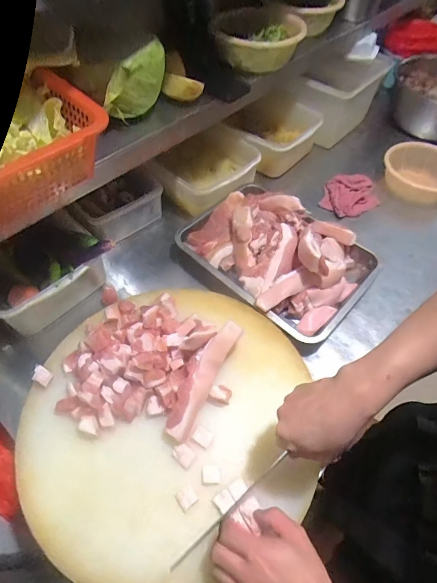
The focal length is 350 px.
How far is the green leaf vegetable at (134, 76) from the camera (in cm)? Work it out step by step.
Edge pixels: (156, 39), (123, 122)
Physical size ~ 13.4 cm
Apparent size = sqrt((156 - 123)**2 + (122 - 39)**2) = 89 px
Depth = focal length * physical size / apparent size = 350 * 13.4 / 89 = 52.7 cm
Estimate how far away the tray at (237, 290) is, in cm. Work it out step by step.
Edge pixels: (197, 217), (350, 311)
Physical size ~ 34.4 cm
Apparent size = sqrt((350 - 197)**2 + (311 - 217)**2) = 180 px
Depth = focal length * physical size / apparent size = 350 * 34.4 / 180 = 66.9 cm
